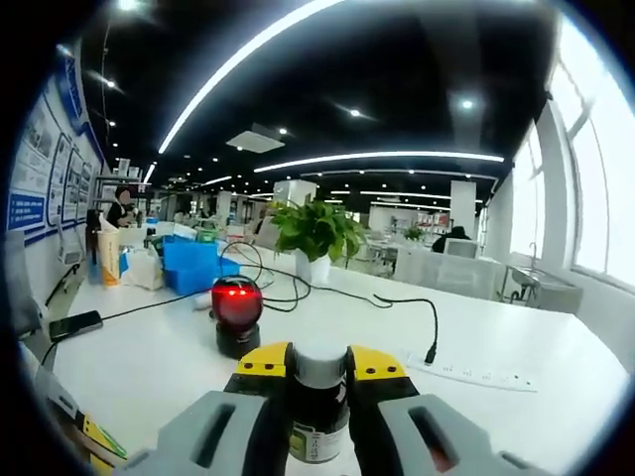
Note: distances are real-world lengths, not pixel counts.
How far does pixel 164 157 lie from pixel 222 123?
10.267 feet

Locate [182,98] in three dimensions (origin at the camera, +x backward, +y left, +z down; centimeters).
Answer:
(-213.0, 232.3, -235.7)

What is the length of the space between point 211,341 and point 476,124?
3.643m

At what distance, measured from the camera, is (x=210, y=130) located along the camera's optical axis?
11.206 feet

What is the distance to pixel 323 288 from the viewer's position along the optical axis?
752mm

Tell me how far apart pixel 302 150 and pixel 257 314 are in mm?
4593

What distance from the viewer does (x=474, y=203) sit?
4.145 metres

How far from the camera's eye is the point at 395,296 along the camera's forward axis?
2.369ft

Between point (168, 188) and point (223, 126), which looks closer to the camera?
point (223, 126)

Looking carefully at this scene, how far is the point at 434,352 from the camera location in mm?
312

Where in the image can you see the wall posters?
(39, 174)

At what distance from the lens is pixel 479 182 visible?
4129 mm

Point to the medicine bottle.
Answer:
[319,420]

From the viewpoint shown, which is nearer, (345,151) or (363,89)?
(363,89)

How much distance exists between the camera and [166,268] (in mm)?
439

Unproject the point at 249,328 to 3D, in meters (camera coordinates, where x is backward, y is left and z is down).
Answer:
(-0.305, 0.125, 0.136)

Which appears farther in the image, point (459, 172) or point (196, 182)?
point (196, 182)

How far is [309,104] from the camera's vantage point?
2685 millimetres

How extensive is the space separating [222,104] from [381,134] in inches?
110.52
